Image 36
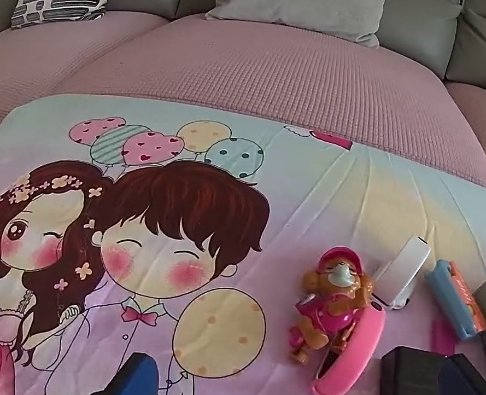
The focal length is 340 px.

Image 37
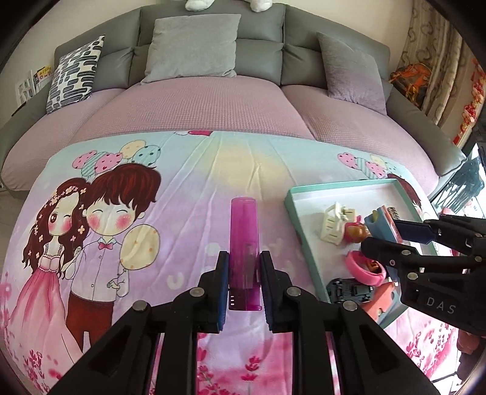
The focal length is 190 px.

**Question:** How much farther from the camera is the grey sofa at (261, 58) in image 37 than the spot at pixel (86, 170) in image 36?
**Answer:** 369 mm

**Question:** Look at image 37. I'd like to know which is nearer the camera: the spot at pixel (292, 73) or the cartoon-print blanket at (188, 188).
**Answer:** the cartoon-print blanket at (188, 188)

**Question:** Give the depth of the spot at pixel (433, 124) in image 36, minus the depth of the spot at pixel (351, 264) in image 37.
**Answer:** 273 mm

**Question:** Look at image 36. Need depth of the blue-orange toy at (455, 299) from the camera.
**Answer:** ~207 mm

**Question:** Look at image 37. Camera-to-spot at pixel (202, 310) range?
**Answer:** ~68 mm

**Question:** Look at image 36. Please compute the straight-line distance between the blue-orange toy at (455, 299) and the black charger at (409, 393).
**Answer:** ~88 mm

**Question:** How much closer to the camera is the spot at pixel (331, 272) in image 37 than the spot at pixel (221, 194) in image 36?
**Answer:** 78 mm

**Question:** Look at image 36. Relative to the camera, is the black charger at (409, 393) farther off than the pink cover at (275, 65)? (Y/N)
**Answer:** N

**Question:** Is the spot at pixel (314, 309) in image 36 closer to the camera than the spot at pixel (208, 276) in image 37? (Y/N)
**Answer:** N

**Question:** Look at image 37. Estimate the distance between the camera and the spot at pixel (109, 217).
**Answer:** ~227 mm

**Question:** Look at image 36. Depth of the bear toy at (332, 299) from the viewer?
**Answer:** ~199 mm

